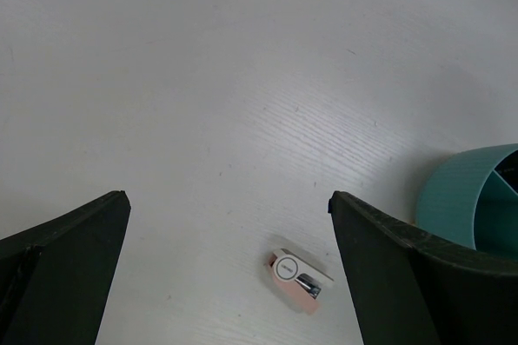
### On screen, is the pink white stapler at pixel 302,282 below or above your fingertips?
Below.

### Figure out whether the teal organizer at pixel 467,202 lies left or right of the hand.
right

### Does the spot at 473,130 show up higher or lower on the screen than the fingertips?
Higher.

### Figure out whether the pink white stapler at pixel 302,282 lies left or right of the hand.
right

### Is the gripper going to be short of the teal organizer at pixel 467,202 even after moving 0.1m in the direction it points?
No.

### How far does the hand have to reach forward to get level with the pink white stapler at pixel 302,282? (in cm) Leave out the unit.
3.2

